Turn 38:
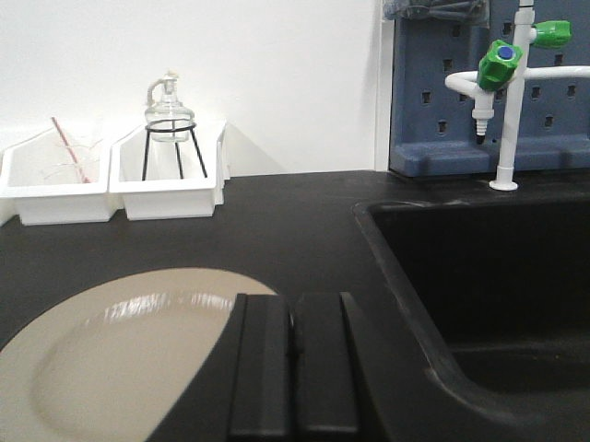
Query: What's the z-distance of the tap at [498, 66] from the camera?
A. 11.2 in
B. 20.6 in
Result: B. 20.6 in
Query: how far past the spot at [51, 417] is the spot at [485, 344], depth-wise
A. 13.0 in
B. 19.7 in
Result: B. 19.7 in
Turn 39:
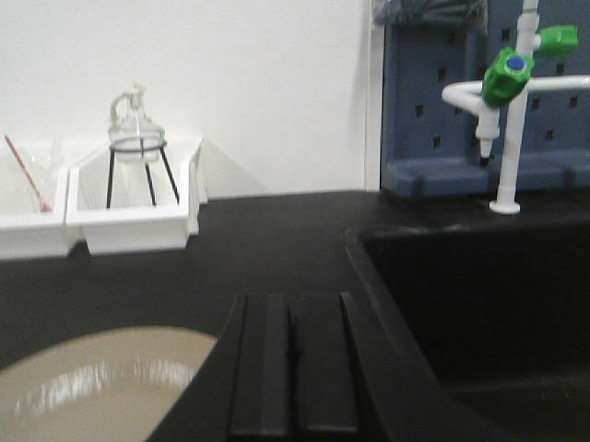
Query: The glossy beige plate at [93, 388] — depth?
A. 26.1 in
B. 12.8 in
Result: B. 12.8 in
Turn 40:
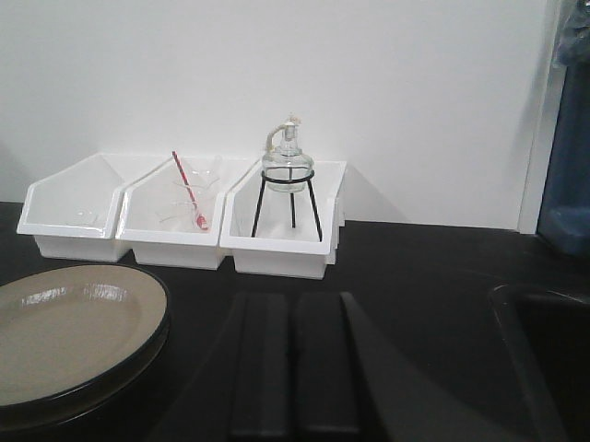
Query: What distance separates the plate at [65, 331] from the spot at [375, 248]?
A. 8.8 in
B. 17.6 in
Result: B. 17.6 in
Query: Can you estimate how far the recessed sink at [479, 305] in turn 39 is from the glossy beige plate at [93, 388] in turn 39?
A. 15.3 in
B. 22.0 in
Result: B. 22.0 in
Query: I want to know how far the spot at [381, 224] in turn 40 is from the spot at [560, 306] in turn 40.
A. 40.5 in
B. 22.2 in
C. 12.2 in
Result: C. 12.2 in
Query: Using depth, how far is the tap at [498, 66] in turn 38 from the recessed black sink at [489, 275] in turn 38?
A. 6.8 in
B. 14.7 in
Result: B. 14.7 in
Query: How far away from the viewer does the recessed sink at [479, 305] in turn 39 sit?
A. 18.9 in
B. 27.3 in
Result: B. 27.3 in
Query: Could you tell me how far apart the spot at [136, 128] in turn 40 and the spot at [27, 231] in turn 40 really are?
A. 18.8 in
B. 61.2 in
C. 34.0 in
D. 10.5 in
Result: D. 10.5 in
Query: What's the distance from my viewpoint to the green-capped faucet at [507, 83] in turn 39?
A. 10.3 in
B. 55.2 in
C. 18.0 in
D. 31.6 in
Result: C. 18.0 in
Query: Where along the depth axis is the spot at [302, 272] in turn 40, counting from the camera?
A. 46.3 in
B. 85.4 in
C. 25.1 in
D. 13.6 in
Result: C. 25.1 in
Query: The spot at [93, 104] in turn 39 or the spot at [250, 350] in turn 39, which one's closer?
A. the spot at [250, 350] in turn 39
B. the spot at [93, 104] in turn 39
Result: A. the spot at [250, 350] in turn 39
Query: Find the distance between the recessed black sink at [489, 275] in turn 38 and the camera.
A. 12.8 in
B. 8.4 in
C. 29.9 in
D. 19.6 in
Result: C. 29.9 in
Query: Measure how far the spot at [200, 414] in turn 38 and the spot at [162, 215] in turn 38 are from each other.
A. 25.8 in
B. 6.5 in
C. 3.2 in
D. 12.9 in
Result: A. 25.8 in
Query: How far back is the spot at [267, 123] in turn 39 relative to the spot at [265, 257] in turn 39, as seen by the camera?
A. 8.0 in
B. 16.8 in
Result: A. 8.0 in
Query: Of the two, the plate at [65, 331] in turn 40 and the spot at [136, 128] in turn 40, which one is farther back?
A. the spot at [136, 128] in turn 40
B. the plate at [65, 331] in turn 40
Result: A. the spot at [136, 128] in turn 40
